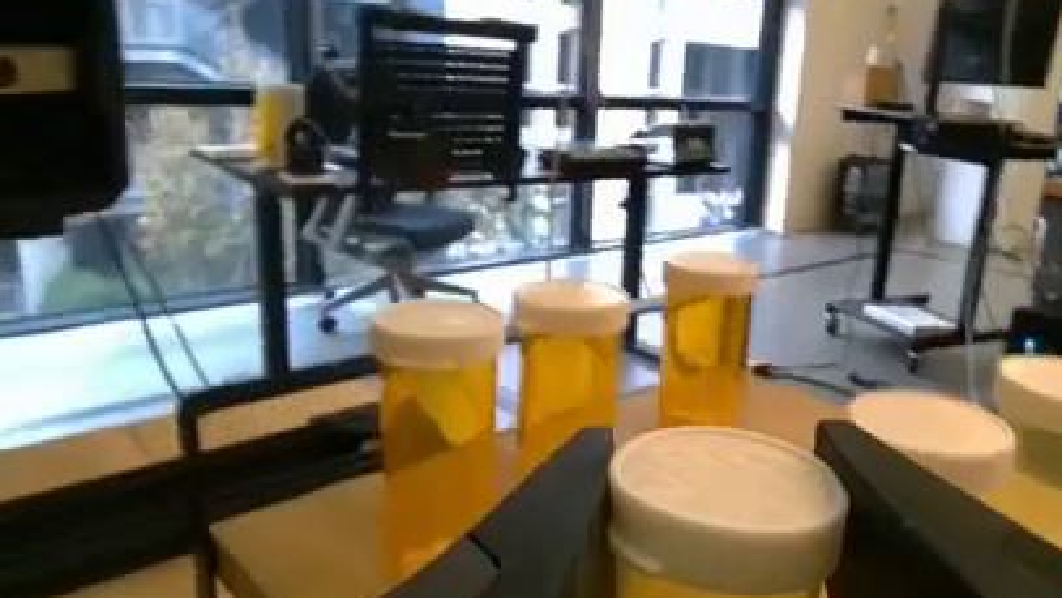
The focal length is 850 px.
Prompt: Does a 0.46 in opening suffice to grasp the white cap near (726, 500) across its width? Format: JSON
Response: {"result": false}

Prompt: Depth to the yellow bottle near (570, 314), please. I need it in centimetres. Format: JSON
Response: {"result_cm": 18.1}

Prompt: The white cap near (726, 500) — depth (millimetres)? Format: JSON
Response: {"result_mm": 85}

